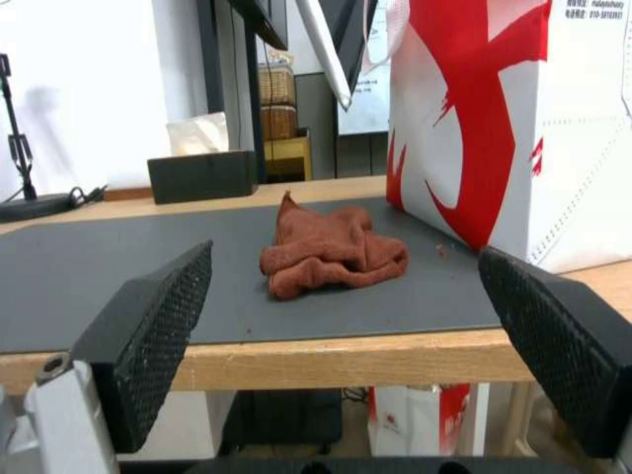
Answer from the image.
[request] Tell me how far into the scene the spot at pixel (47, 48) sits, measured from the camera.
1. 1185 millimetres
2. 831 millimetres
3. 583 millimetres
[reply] 2
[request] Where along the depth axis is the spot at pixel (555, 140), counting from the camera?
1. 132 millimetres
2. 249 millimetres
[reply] 2
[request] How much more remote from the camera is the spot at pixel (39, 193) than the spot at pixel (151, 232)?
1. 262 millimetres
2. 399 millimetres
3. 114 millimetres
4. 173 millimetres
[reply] 2
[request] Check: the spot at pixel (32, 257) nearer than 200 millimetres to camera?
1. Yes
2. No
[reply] 2
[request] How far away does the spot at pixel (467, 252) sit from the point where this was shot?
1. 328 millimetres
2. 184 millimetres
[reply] 1
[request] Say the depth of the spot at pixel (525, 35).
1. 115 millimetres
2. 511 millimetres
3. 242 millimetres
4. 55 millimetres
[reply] 3
